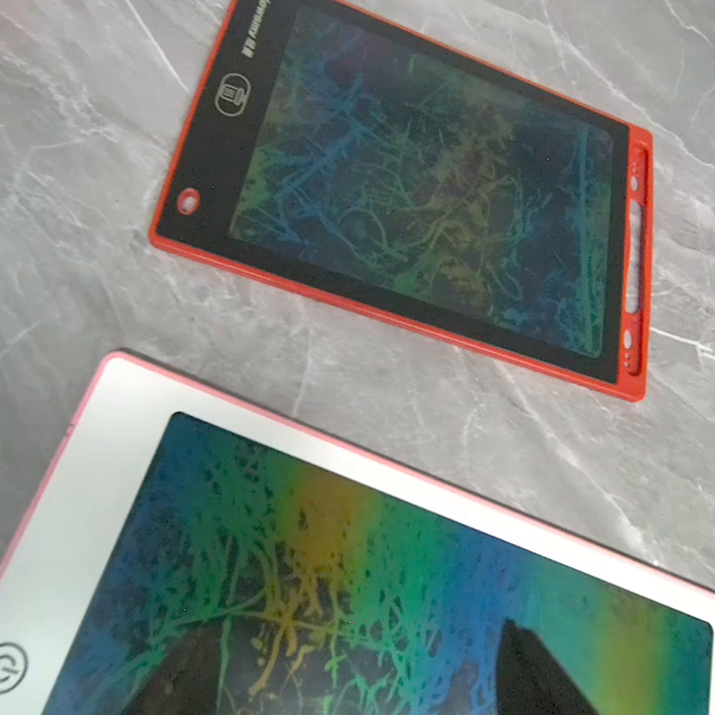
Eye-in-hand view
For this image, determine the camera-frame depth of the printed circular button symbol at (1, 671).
15.7 centimetres or so.
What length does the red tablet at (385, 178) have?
Roughly 22.5 centimetres at its longest.
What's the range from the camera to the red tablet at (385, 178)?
Around 23.7 centimetres.
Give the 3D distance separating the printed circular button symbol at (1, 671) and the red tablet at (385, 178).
Somewhere around 21.4 centimetres.
